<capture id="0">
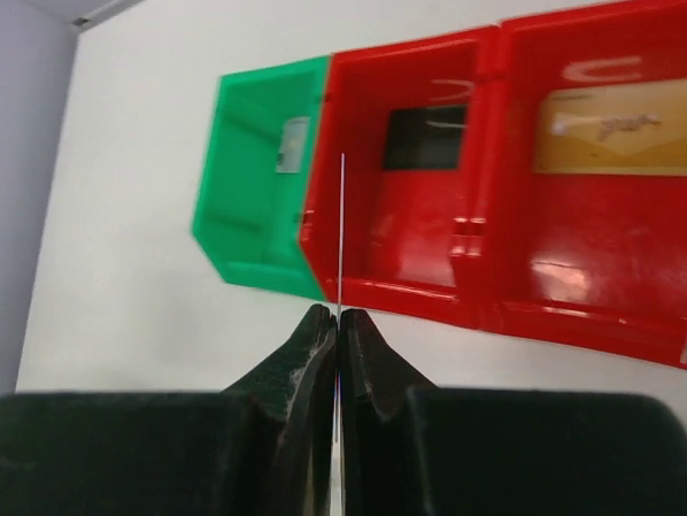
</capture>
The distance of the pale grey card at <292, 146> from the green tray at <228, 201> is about 8.4 cm.
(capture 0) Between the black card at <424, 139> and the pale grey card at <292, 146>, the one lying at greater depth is the pale grey card.
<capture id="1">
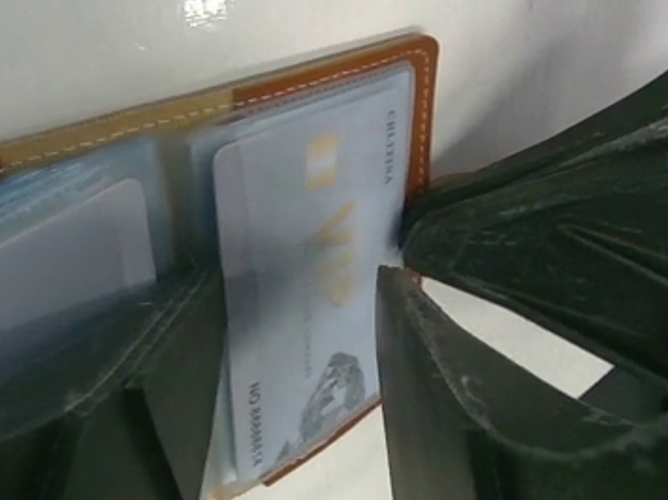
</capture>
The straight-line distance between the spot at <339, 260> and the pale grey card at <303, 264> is 1.2 cm.
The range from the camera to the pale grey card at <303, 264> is 16.5 cm.
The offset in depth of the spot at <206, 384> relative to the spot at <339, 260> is -3.8 cm.
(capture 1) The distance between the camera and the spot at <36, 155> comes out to 11.7 cm.
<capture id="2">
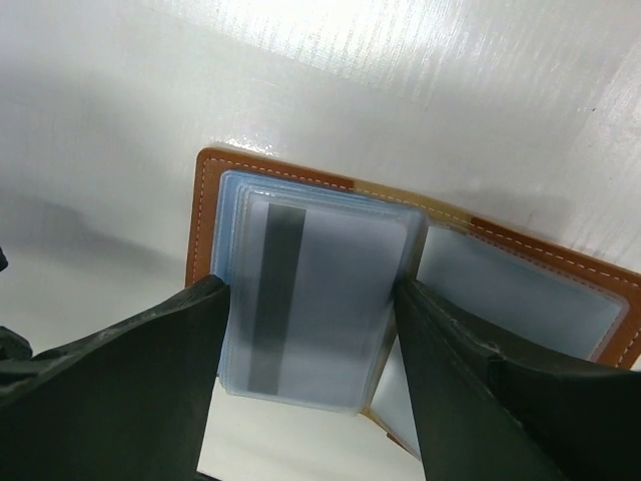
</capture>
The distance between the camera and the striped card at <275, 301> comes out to 15.2 cm.
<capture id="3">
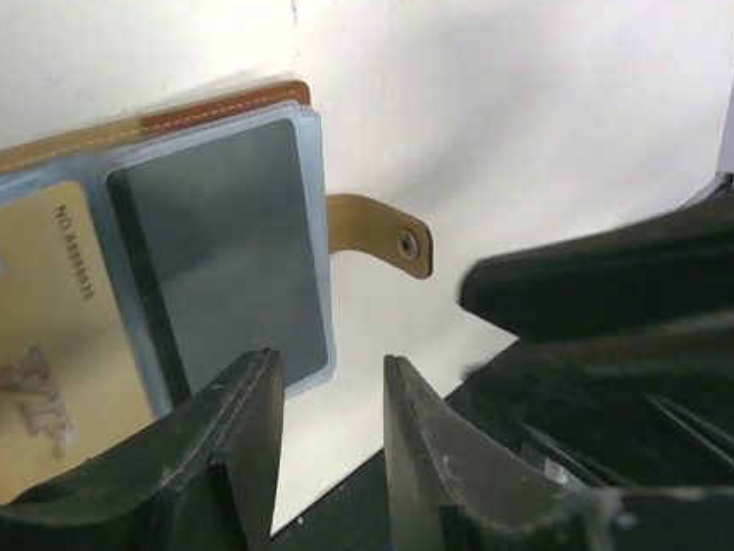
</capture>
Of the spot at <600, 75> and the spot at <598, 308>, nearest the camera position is the spot at <598, 308>.
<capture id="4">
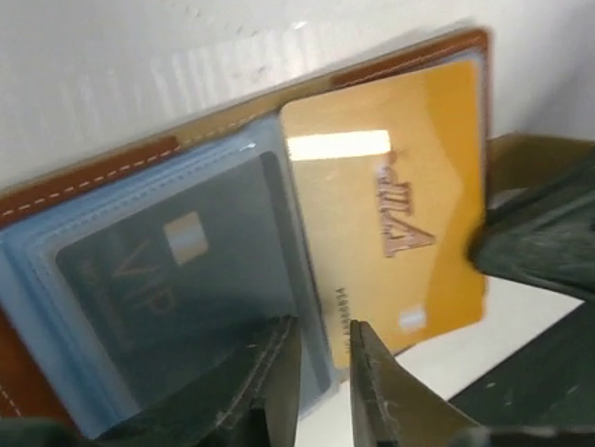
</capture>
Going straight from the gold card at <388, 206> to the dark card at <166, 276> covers 6.3 cm.
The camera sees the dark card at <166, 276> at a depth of 12.9 cm.
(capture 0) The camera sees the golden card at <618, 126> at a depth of 28.4 cm.
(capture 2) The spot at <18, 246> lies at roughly 17.1 cm from the camera.
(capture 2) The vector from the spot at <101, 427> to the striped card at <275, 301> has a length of 9.1 cm.
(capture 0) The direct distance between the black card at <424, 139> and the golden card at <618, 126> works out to 13.5 cm.
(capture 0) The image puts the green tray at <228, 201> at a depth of 40.9 cm.
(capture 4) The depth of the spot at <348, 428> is 20.4 cm.
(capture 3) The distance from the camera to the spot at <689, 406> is 14.1 cm.
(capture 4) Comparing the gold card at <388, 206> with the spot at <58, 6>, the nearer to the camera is the spot at <58, 6>.
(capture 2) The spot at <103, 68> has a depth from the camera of 13.7 cm.
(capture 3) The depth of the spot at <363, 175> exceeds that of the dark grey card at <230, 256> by 5.2 cm.
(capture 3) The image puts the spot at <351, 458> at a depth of 29.0 cm.
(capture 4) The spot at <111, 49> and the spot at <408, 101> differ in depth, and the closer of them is the spot at <111, 49>.
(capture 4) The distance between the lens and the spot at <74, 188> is 11.5 cm.
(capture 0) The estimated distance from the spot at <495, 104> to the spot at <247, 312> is 29.4 cm.
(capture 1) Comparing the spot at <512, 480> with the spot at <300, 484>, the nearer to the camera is the spot at <512, 480>.
